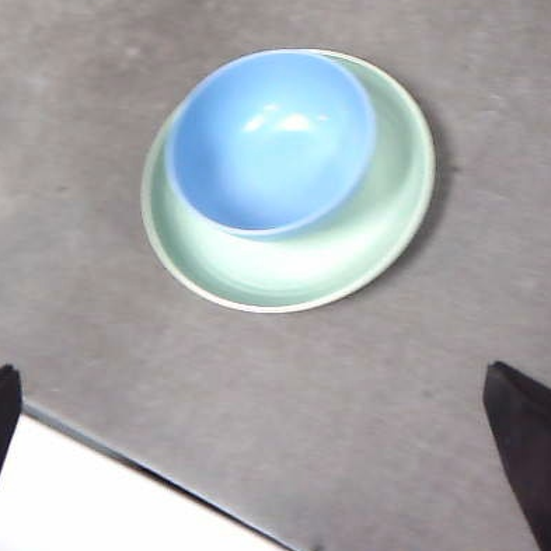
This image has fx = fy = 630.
How close are the fingertips to the bowl at 271,143, distance-wise? A rough figure will do. Answer: 35 cm
